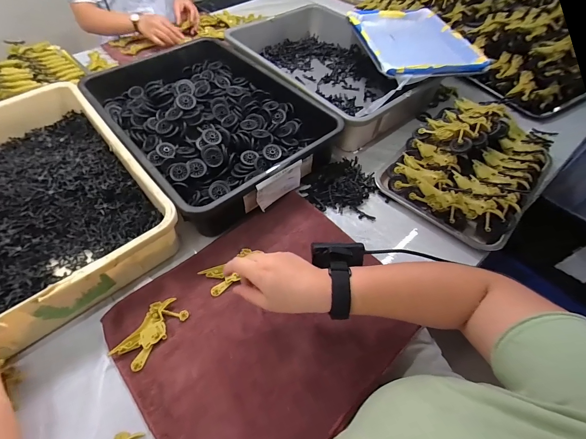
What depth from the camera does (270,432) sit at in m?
0.375

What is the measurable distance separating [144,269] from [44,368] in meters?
0.177

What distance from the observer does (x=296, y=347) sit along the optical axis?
42.7 cm

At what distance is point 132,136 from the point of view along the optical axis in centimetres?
61.3

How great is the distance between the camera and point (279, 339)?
0.434m

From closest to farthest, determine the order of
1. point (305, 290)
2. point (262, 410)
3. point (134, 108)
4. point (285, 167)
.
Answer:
point (305, 290) → point (262, 410) → point (285, 167) → point (134, 108)

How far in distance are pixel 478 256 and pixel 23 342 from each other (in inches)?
28.41

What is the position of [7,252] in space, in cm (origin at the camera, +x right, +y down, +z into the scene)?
(-45.0, 5.3, 47.0)

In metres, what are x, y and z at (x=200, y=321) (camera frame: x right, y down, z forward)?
(-0.139, 0.154, 0.451)

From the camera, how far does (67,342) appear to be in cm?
43.8

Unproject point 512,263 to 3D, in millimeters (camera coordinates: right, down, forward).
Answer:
(676, 136, 919)

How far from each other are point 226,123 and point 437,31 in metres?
0.618

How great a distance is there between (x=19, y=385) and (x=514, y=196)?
0.822m

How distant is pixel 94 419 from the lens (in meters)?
0.381

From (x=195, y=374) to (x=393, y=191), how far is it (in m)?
0.470

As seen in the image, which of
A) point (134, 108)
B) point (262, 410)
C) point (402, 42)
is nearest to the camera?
point (262, 410)

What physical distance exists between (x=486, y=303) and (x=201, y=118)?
57.5 centimetres

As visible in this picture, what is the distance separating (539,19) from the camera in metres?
0.752

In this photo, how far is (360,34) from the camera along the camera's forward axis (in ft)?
2.441

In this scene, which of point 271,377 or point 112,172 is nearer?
point 271,377

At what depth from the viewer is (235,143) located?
1.988 ft

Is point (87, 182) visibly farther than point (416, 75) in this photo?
No
